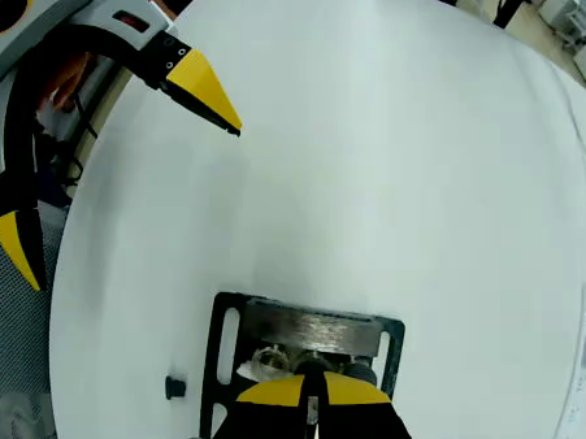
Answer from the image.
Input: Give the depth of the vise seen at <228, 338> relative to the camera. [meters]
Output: About 0.174 m
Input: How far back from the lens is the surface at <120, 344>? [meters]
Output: About 0.172 m
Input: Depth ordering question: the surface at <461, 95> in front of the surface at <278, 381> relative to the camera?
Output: Nope
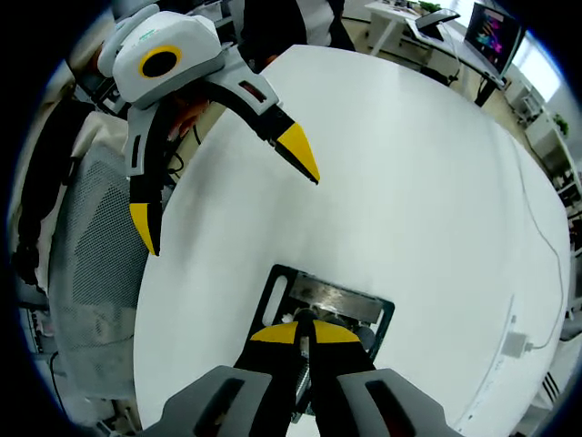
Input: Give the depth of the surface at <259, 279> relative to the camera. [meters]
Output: About 0.194 m
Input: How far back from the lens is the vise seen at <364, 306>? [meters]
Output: About 0.143 m
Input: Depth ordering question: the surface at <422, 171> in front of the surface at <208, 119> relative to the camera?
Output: Yep
